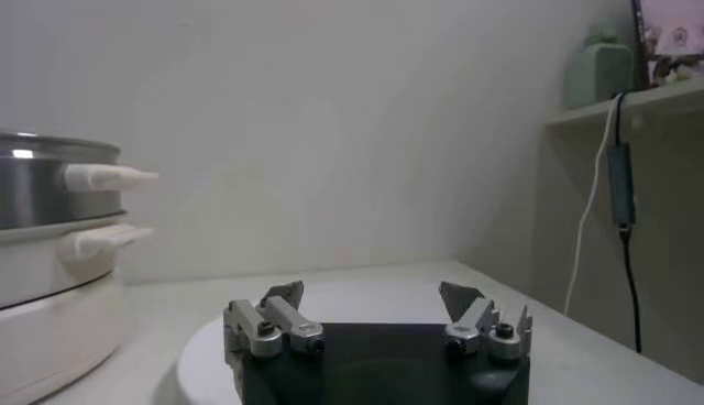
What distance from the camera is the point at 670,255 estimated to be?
0.780 m

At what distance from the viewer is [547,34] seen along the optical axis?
2.443ft

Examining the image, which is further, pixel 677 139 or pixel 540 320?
pixel 677 139

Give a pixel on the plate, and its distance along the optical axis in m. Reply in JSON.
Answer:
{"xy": [210, 342], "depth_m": 0.323}

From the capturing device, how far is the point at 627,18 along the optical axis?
2.525ft

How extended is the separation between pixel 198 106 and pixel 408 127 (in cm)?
39.2

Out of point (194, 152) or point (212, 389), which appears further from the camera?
point (194, 152)

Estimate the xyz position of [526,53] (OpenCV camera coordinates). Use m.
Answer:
(0.348, -0.313, 0.741)

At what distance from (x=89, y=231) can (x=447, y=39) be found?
67.2cm

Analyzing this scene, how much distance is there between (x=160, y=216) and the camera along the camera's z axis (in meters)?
0.655

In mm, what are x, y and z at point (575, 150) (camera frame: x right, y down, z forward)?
(469, -121, 773)

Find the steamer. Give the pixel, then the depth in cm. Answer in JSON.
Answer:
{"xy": [44, 187], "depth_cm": 28.8}

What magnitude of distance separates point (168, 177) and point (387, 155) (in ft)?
1.331

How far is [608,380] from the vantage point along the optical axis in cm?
28.1

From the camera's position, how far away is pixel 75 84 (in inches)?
24.45

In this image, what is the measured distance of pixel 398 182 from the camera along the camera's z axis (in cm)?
71.9

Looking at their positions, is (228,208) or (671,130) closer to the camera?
(228,208)

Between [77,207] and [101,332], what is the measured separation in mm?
120

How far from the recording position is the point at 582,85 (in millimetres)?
727
